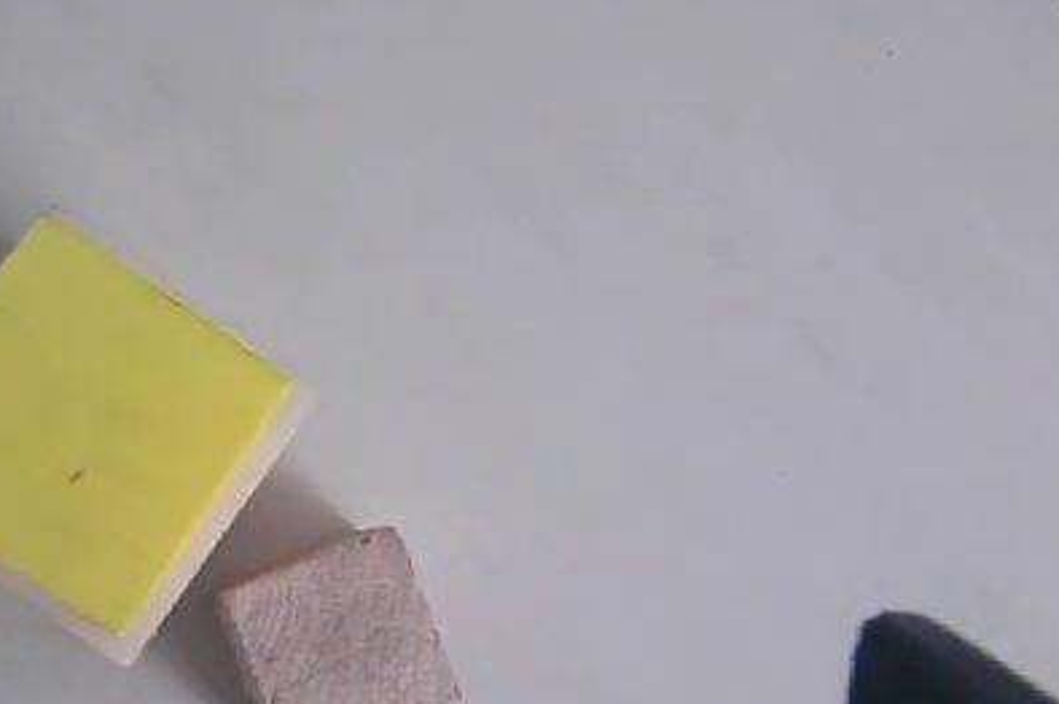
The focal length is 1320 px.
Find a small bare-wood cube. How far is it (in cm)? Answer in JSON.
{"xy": [337, 643], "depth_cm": 34.5}
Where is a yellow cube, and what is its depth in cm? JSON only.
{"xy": [87, 431], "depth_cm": 25.3}
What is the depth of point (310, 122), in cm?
42.0
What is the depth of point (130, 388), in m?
0.257
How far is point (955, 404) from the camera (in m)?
0.455
